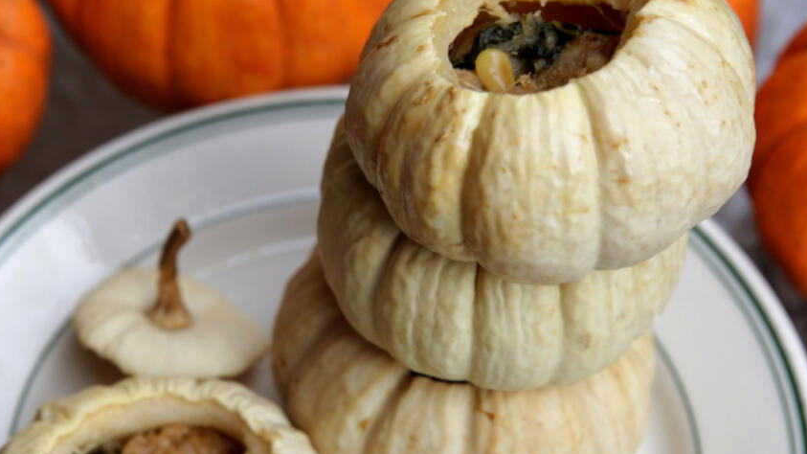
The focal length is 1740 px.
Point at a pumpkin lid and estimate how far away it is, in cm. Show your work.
Pixel: (168, 323)
Edges: (80, 302), (266, 344)
Apparent size = √((266 - 80)² + (344 - 302)²) = 191 px
Physical size ≈ 5.1 cm
Distance = focal length · physical size / apparent size = 1740 · 5.1 / 191 = 46.5 cm
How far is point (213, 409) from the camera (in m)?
0.429
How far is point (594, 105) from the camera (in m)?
0.358
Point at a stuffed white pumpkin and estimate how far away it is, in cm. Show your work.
Pixel: (564, 121)
Edges: (346, 124), (754, 89)
Apparent size = √((754 - 346)² + (124 - 89)²) = 409 px
Physical size ≈ 8.7 cm
Distance = focal length · physical size / apparent size = 1740 · 8.7 / 409 = 37.0 cm
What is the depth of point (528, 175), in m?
0.358
